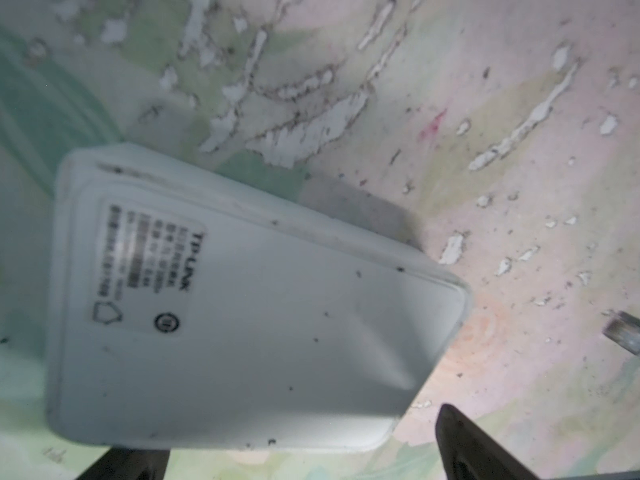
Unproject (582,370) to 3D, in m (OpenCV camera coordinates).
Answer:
(0.153, 0.072, 0.163)

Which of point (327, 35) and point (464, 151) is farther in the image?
point (464, 151)

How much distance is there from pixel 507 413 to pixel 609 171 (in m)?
0.128

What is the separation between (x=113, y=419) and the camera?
6.1 centimetres

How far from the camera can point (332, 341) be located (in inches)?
2.79

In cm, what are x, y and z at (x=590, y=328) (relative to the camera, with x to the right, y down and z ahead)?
(14.0, 4.3, 14.7)

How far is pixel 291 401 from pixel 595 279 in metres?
0.150

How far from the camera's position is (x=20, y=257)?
0.063 metres

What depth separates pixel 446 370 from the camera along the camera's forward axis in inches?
5.03

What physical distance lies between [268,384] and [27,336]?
0.231 ft

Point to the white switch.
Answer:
(239, 311)

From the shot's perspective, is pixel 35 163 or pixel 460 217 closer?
pixel 35 163

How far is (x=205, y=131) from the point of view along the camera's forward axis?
0.067 metres

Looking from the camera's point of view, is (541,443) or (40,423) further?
(541,443)

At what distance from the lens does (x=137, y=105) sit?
0.061 metres

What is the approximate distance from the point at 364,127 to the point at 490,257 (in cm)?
7.2

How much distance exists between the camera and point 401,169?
86 mm

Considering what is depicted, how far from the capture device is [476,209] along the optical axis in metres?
0.099
